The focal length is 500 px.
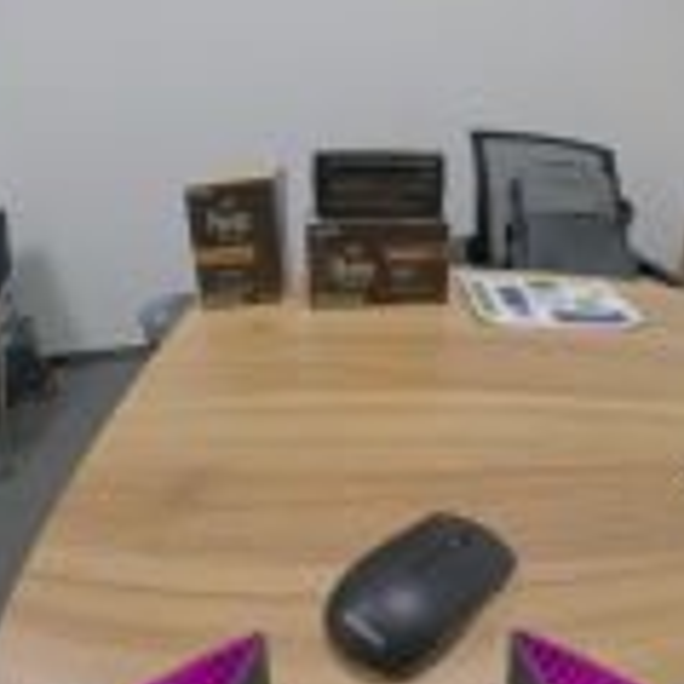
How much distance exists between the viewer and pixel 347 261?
519 millimetres

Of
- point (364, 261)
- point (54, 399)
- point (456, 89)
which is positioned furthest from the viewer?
point (54, 399)

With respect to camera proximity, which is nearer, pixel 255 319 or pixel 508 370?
pixel 508 370

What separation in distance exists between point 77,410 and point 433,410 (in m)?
1.75

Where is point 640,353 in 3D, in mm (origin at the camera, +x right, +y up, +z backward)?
(298, 1, -446)

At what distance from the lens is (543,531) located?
264 millimetres

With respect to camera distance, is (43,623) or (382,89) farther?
(382,89)

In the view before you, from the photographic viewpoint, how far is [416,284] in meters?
0.53

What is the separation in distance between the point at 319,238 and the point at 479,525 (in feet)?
1.13

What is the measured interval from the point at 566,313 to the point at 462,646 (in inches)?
16.39

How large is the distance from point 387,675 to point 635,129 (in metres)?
1.85

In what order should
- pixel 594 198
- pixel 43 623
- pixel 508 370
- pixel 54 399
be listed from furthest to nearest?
pixel 54 399, pixel 594 198, pixel 508 370, pixel 43 623

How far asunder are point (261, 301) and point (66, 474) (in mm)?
1257

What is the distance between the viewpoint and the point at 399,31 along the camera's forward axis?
140.9 cm

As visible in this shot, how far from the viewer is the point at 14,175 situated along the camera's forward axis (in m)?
1.67

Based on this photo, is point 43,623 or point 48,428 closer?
point 43,623

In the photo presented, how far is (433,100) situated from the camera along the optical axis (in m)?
1.51

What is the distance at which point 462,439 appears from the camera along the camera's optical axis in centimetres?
34.3

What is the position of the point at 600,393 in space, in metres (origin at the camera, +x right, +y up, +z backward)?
(0.218, -0.036, -0.386)

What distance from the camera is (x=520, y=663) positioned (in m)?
0.12

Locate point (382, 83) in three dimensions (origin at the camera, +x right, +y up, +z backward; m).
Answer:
(0.107, 0.869, -1.501)

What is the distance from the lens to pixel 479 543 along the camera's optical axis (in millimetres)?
237

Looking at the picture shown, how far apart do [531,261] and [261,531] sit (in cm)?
101.7
